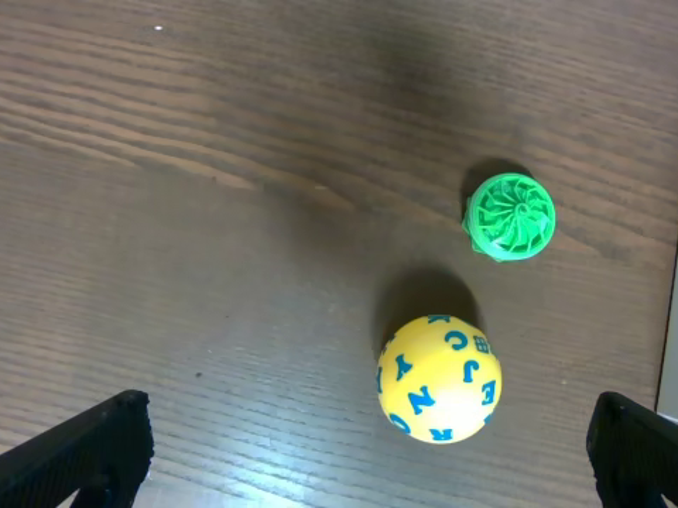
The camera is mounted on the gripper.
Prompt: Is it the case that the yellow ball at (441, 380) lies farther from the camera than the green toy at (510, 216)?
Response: nope

